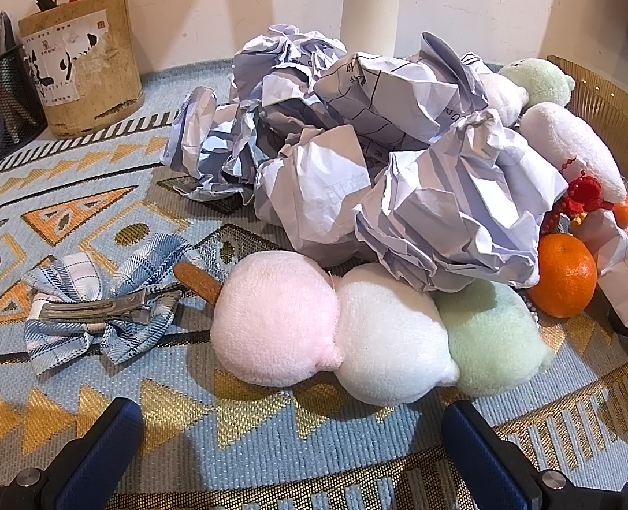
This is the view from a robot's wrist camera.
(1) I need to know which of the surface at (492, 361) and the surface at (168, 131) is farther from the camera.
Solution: The surface at (168, 131).
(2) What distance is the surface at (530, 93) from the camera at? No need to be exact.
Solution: 6 inches.
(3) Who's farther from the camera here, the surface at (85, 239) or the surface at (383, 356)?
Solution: The surface at (85, 239).
